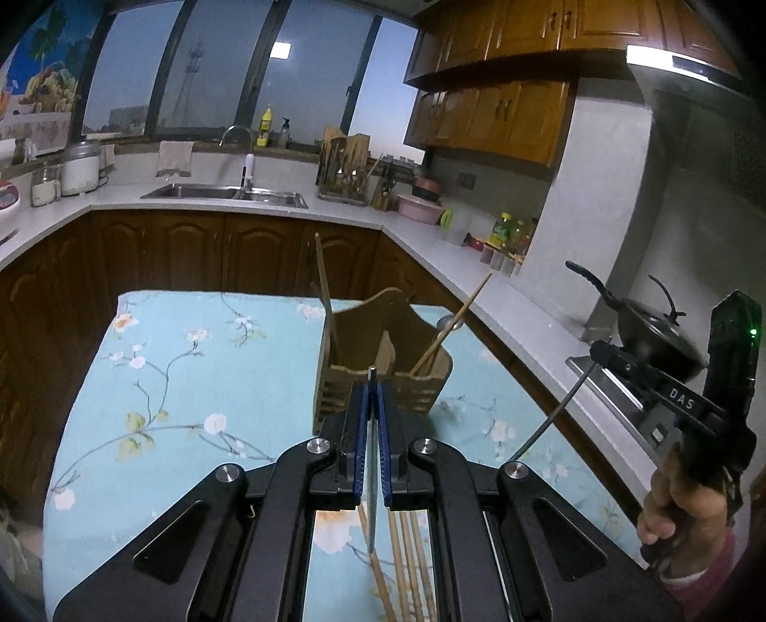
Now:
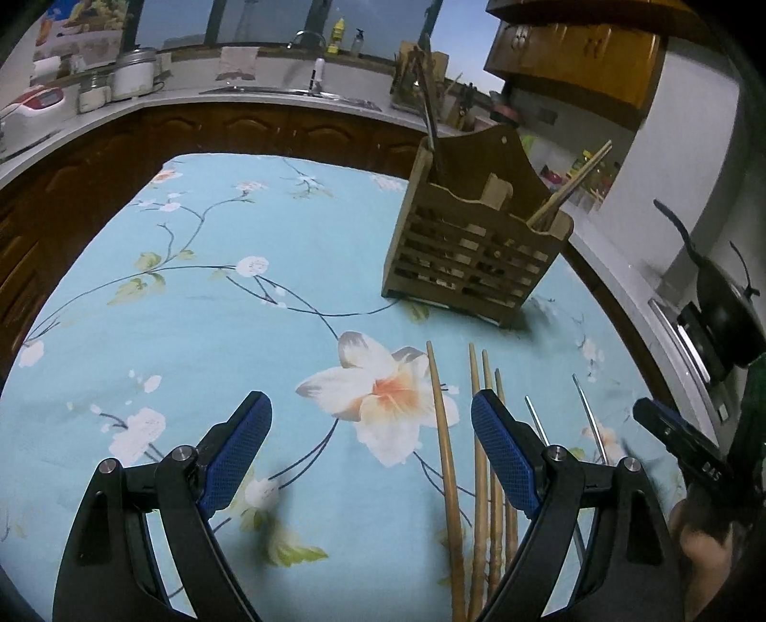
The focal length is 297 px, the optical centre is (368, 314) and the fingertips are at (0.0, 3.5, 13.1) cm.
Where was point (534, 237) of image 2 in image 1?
[418, 382]
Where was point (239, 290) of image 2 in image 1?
[210, 446]
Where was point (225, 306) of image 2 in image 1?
[204, 460]
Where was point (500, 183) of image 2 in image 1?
[387, 346]
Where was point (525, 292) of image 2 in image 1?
[422, 414]
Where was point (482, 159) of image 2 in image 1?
[375, 323]
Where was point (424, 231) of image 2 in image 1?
[334, 395]
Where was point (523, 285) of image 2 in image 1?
[419, 411]
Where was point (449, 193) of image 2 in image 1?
[346, 370]
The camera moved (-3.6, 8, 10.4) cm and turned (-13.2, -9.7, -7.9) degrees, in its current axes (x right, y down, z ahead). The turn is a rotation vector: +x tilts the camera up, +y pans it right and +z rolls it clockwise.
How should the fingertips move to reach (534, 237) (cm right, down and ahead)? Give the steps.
Same point in image 1: (418, 382)
Lens distortion: too large to triangulate
Depth by eye ≈ 21.9 cm
Right of the camera ≈ 14.2 cm
Down from the camera ≈ -6.6 cm
Offset = (right, down, depth) - fingertips = (14.2, -6.6, 21.9) - (0.0, 3.5, 13.1) = (14.2, -10.1, 8.8) cm
Would closing now pinch that exact spot? no
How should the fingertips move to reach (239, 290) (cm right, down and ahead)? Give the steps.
Same point in image 1: (210, 446)
Lens distortion: too large to triangulate
Depth by eye ≈ 23.8 cm
Right of the camera ≈ -11.2 cm
Down from the camera ≈ -2.1 cm
Offset = (right, down, depth) - fingertips = (-11.2, -2.1, 23.8) - (0.0, 3.5, 13.1) = (-11.2, -5.6, 10.7) cm
Would closing now pinch that exact spot? no
